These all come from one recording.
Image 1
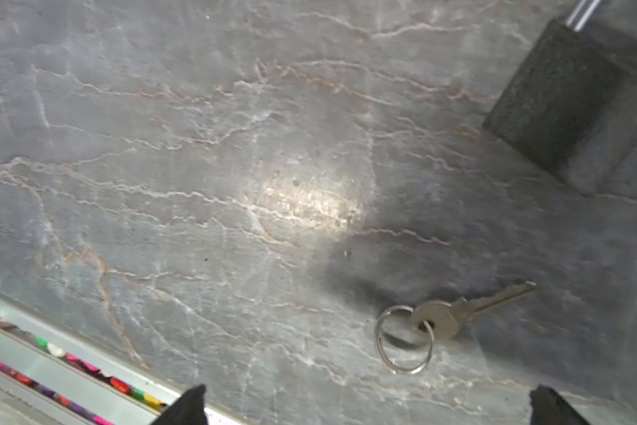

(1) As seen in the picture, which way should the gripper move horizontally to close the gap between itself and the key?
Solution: Right.
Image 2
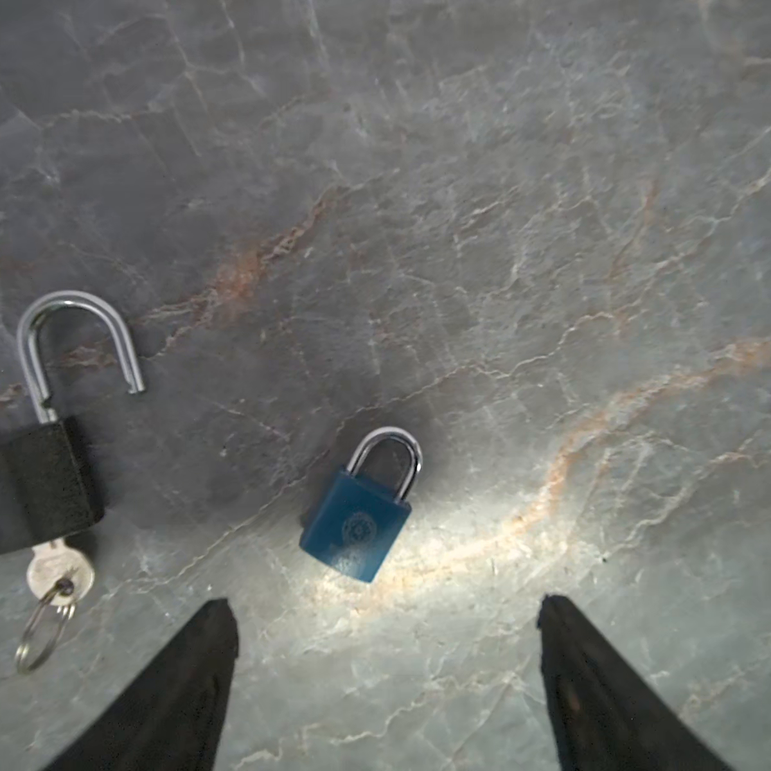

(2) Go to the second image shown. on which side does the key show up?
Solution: Left.
